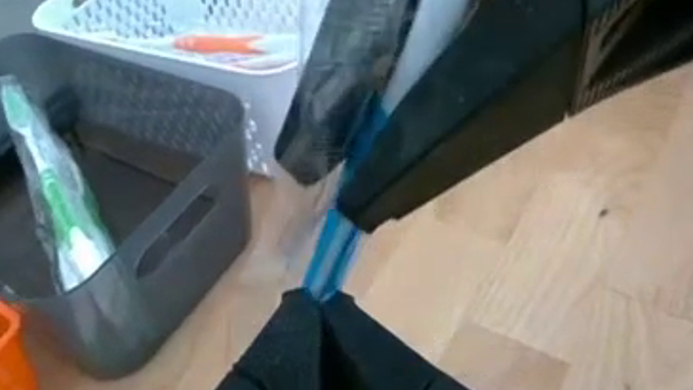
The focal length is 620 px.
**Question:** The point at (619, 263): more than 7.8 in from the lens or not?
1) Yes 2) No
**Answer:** 1) Yes

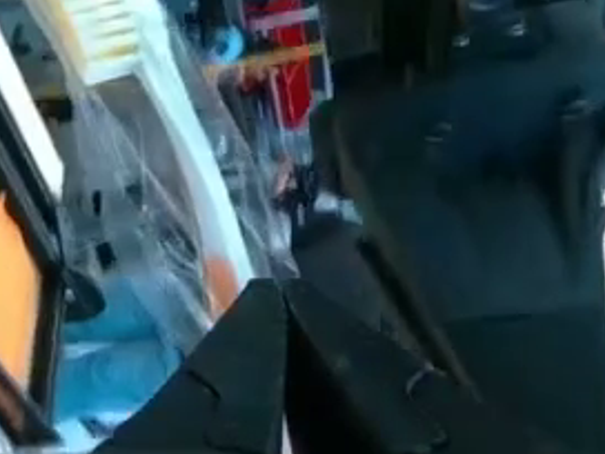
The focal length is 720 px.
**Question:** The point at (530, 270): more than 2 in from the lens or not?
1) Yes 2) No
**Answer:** 1) Yes

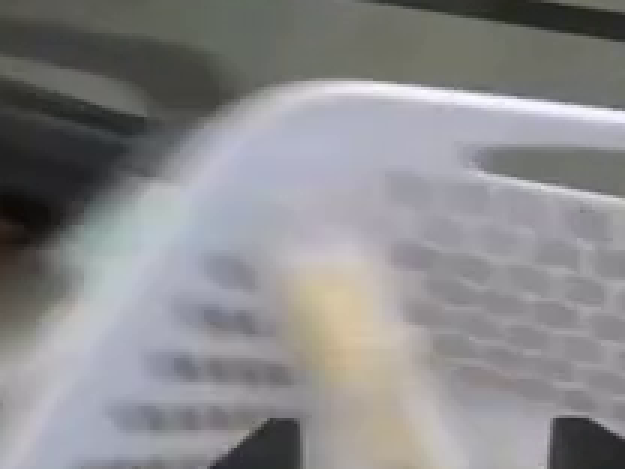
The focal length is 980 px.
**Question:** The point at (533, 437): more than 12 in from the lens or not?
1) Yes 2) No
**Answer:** 2) No

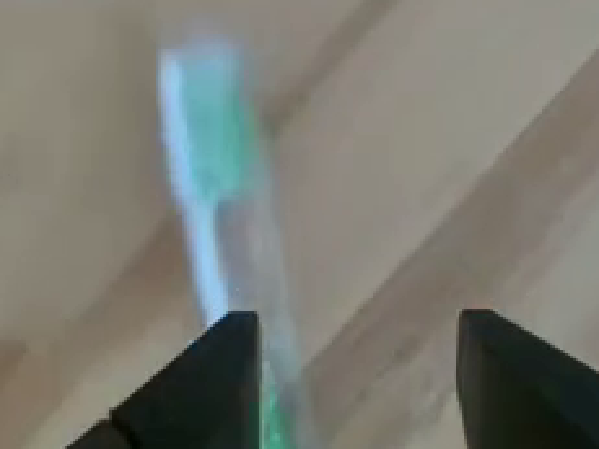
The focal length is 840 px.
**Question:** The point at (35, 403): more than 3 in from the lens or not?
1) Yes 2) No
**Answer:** 1) Yes

